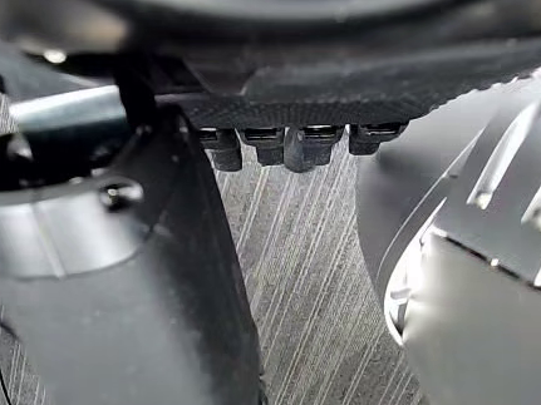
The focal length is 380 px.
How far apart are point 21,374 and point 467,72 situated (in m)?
0.933

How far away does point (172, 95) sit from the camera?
111 mm

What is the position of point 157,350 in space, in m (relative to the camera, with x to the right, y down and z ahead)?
(-0.031, 0.041, 0.104)

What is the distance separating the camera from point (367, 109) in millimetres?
115

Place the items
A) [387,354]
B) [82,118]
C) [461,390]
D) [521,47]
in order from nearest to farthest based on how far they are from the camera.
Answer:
1. [521,47]
2. [82,118]
3. [461,390]
4. [387,354]

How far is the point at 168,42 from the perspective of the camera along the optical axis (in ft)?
0.269

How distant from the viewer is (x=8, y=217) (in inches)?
3.52

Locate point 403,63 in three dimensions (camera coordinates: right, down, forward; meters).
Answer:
(0.028, -0.029, 0.081)

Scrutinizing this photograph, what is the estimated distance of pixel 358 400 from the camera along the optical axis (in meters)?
0.673

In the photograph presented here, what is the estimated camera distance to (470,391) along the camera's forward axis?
129mm

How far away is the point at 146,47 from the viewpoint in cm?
8.5

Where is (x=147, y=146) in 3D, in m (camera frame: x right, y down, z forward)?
(-0.033, -0.015, 0.105)

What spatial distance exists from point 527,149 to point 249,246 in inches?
21.12

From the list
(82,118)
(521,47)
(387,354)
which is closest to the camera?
(521,47)

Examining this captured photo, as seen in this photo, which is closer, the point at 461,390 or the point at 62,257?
the point at 62,257

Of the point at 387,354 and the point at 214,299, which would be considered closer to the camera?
the point at 214,299

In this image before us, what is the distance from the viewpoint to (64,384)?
0.106 meters

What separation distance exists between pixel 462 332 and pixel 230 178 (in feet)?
1.741

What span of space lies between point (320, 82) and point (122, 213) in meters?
0.057

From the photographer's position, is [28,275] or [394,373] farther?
[394,373]

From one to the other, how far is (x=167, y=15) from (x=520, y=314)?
132 millimetres

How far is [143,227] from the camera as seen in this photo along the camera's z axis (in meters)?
0.099
